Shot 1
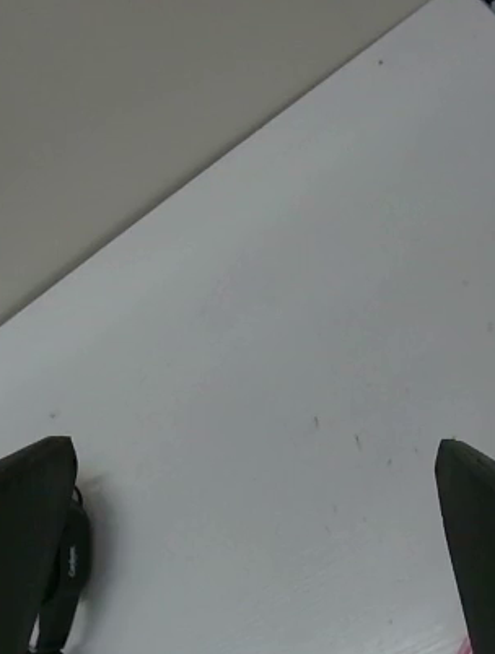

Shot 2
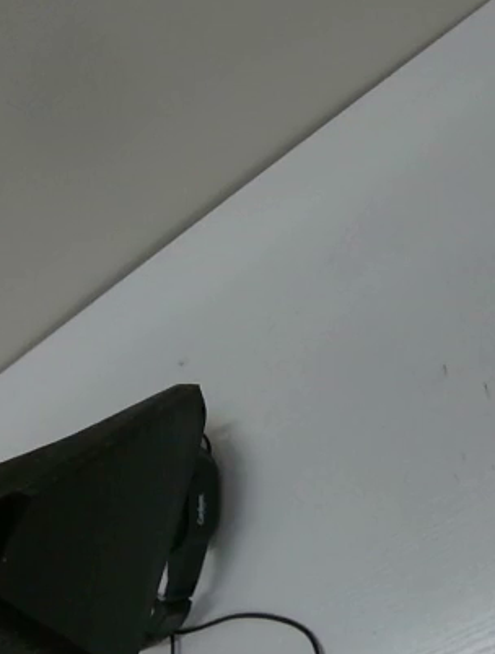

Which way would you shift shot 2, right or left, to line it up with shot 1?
left
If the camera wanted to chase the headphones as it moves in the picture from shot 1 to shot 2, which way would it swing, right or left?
right
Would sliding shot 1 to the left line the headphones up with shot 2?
no
